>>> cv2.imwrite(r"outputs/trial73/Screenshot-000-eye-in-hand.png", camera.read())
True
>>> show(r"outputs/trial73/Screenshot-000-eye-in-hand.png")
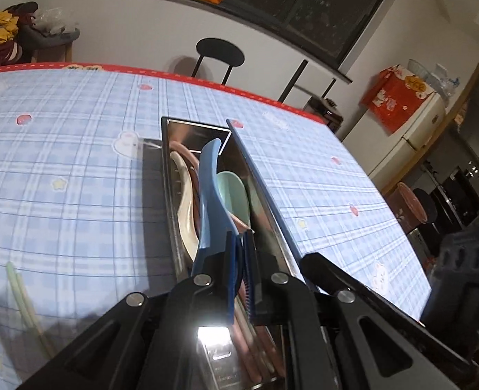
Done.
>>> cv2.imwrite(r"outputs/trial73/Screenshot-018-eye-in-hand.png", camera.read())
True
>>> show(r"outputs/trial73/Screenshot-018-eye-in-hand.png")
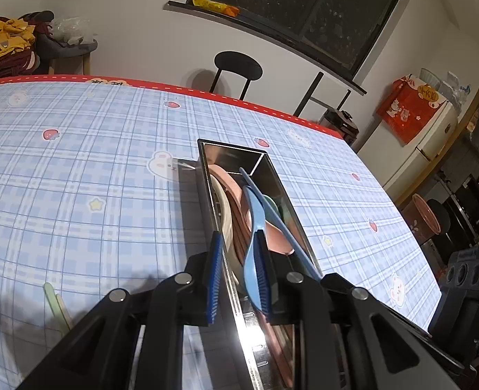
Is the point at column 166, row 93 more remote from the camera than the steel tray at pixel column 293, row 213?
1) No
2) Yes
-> 2) Yes
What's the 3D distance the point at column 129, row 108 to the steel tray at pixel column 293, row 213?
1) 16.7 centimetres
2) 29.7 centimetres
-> 2) 29.7 centimetres
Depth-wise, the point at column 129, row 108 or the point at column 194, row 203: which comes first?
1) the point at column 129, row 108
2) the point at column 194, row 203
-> 2) the point at column 194, row 203
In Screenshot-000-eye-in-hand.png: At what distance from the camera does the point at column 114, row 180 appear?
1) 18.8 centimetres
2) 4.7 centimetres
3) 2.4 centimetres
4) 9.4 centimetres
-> 1) 18.8 centimetres
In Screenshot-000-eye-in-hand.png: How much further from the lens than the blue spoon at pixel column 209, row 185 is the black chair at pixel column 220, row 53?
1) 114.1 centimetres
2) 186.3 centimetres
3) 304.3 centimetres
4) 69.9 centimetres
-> 4) 69.9 centimetres
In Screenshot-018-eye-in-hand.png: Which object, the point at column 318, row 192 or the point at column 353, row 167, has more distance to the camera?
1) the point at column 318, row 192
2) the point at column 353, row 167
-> 2) the point at column 353, row 167
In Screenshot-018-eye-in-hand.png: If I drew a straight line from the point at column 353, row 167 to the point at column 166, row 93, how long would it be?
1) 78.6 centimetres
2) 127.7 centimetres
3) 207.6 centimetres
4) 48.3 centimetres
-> 4) 48.3 centimetres
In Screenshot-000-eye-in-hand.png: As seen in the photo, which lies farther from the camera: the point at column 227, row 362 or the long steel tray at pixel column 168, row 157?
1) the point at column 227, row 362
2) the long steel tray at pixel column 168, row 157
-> 2) the long steel tray at pixel column 168, row 157
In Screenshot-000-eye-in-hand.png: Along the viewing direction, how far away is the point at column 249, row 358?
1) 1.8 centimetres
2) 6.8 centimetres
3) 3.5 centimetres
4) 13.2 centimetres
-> 4) 13.2 centimetres
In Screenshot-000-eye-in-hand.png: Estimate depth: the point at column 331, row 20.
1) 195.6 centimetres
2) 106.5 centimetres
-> 2) 106.5 centimetres
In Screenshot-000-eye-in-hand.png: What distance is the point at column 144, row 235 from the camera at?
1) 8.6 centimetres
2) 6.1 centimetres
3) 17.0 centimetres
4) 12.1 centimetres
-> 3) 17.0 centimetres
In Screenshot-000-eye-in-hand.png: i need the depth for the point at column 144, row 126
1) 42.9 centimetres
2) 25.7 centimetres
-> 2) 25.7 centimetres
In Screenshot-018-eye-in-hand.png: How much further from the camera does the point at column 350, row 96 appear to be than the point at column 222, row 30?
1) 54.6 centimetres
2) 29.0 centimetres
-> 1) 54.6 centimetres
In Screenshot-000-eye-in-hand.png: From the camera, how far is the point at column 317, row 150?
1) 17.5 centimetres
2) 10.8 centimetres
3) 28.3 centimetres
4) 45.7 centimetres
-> 4) 45.7 centimetres
